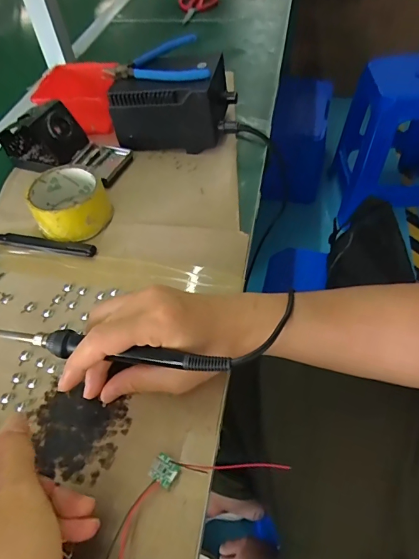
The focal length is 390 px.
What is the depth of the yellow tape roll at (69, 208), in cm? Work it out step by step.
Edge pixels: (27, 203), (111, 203)
Real span across the view ~ 9.8 cm
Apparent span = 111 - 27 = 84 px
Depth = focal length * real span / apparent span = 390 * 9.8 / 84 = 45.5 cm
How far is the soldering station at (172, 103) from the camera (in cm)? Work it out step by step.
Edge pixels: (108, 101), (237, 101)
Real span across the view ~ 17.7 cm
Apparent span = 237 - 108 = 129 px
Depth = focal length * real span / apparent span = 390 * 17.7 / 129 = 53.5 cm
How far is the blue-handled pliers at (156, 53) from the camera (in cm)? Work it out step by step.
Edge pixels: (103, 71), (196, 40)
Real span across the view ~ 13.3 cm
Apparent span = sqrt((196 - 103)**2 + (71 - 40)**2) = 98 px
Depth = focal length * real span / apparent span = 390 * 13.3 / 98 = 52.9 cm
